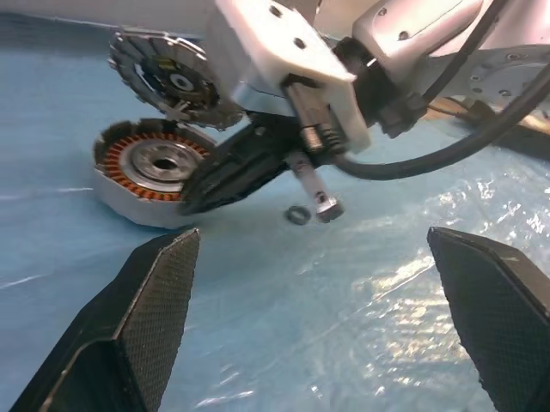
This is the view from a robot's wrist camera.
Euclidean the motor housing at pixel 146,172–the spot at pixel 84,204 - 5.7 cm.
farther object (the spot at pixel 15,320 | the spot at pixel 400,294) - The spot at pixel 400,294.
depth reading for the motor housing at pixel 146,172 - 20.9 cm.
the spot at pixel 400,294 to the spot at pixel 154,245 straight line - 21.5 cm.
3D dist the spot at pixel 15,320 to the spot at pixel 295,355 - 14.4 cm.
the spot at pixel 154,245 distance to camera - 8.2 cm.
